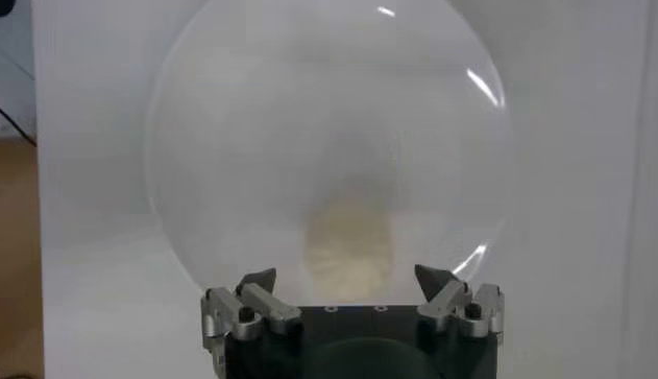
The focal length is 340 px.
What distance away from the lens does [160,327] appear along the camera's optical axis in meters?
0.27

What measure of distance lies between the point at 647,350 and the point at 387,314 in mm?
452

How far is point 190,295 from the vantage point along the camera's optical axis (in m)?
0.28

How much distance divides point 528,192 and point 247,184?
0.29m

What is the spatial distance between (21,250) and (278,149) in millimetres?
917

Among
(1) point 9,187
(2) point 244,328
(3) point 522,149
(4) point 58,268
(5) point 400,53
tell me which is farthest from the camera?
(1) point 9,187

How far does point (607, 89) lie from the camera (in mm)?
377

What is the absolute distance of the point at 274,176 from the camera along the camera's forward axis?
28.6cm

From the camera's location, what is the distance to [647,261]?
393mm

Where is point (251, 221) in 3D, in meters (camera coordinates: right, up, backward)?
(-0.063, -0.026, -0.281)

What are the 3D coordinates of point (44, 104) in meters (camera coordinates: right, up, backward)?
(-0.204, 0.060, -0.246)

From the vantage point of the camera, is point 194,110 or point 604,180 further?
point 604,180

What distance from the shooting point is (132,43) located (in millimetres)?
260

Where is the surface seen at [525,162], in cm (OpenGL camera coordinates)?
(20.5, 2.8, -35.6)

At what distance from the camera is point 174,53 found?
24.2cm

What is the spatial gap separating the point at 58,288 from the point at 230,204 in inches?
5.52

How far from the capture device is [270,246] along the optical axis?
287mm

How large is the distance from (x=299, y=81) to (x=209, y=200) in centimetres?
12.1

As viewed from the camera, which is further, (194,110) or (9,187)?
(9,187)

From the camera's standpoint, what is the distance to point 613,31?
37.4 centimetres

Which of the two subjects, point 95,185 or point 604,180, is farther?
point 604,180

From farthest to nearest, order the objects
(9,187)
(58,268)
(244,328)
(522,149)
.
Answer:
(9,187) > (522,149) > (58,268) > (244,328)

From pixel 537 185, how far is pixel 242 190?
0.996ft
